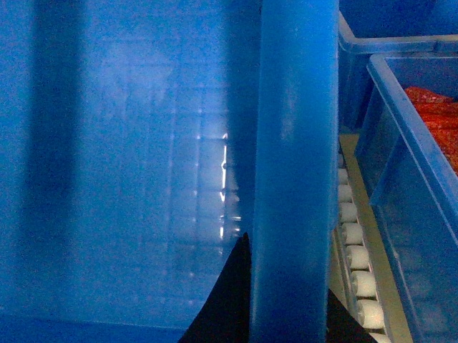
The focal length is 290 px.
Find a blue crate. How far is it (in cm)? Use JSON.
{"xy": [411, 180], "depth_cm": 30.3}
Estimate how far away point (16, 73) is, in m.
0.24
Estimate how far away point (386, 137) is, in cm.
37.2
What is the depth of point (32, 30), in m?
0.24
